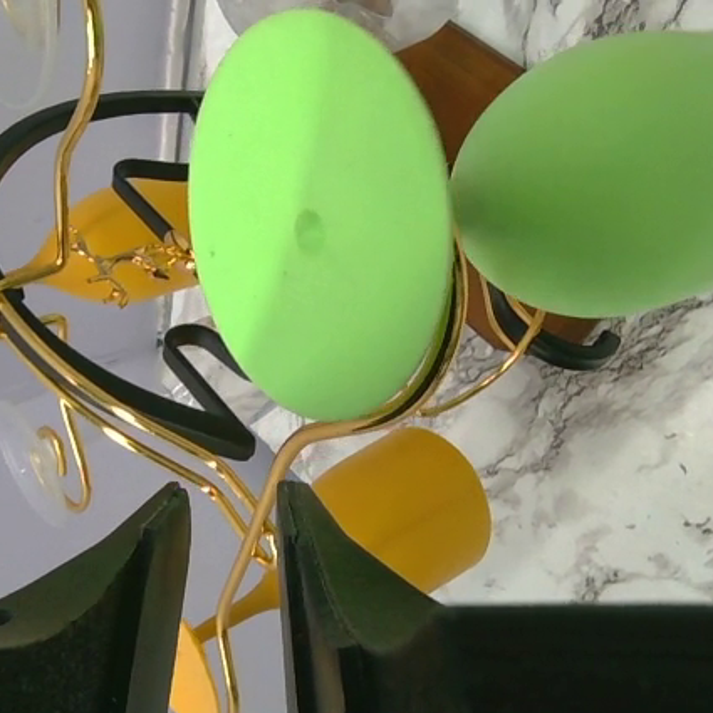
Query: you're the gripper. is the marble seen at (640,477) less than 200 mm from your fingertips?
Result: No
